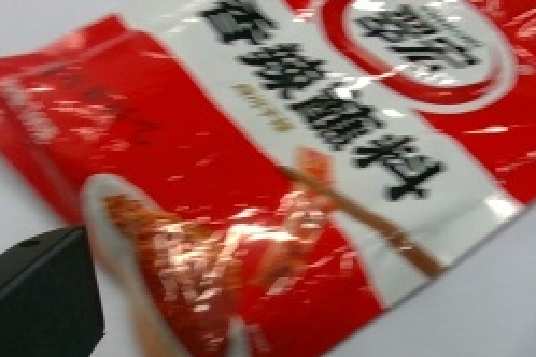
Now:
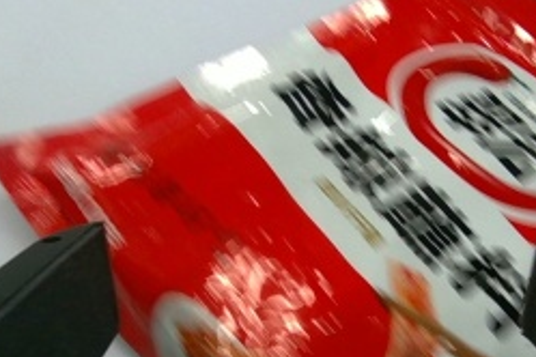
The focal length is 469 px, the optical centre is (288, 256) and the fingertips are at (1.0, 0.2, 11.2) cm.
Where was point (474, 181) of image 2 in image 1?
[385, 81]
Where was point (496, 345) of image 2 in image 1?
[395, 209]
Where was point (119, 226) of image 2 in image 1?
[55, 127]
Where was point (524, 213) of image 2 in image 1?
[429, 105]
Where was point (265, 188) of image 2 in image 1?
[188, 91]
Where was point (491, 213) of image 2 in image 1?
[399, 106]
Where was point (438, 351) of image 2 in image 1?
[337, 213]
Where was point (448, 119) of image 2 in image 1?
[364, 31]
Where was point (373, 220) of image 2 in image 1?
[285, 114]
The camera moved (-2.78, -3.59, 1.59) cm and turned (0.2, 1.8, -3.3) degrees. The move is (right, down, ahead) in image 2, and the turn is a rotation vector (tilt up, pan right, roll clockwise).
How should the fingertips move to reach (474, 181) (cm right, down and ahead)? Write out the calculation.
Match in image 1: (385, 81)
Lens distortion: small
Without the rotation = (385, 81) rotated by (-0.2, -1.8, 3.3) degrees = (379, 89)
Disparity in x = 379 - 474 = -95 px
Pixels from centre = 379 - 288 = 91 px
Depth = (focal length · move right - pixels from centre · move ahead) / disparity = (469 · (-2.78) - 91 · 1.59) / (-95) = (-1303.82 - 144.69) / (-95) = -1448.51 / (-95) = 15.2 cm
Right of the camera = (x - centre x) · depth / focal length = (474 - 288) · 15.2 / 469 = 6.0 cm
Down from the camera = (y - centre y) · depth / focal length = (181 - 256) · 15.2 / 469 = -2.4 cm
Offset = (right, down, depth) - fingertips = (6.0, -2.4, 15.2) - (1.0, 0.2, 11.2) = (5.0, -2.6, 4.0) cm
If I closed now, would that point be between the fingertips? no
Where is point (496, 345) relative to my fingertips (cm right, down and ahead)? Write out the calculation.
Match in image 1: (395, 209)
Lens distortion: small
Without the rotation = (395, 209) rotated by (-0.2, -1.8, 3.3) degrees = (382, 217)
Disparity in y = 217 - 345 = -128 px
Pixels from centre = 217 - 256 = -39 px
Depth = (focal length · move down - pixels from centre · move ahead) / disparity = (469 · (-3.59) - (-39) · 1.59) / (-128) = (-1683.71 - (-62.01)) / (-128) = -1621.7 / (-128) = 12.7 cm
Right of the camera = (x - centre x) · depth / focal length = (496 - 288) · 12.7 / 469 = 5.6 cm
Down from the camera = (y - centre y) · depth / focal length = (345 - 256) · 12.7 / 469 = 2.4 cm
Offset = (right, down, depth) - fingertips = (5.6, 2.4, 12.7) - (1.0, 0.2, 11.2) = (4.6, 2.2, 1.5) cm
If I closed now, would that point be between the fingertips? no
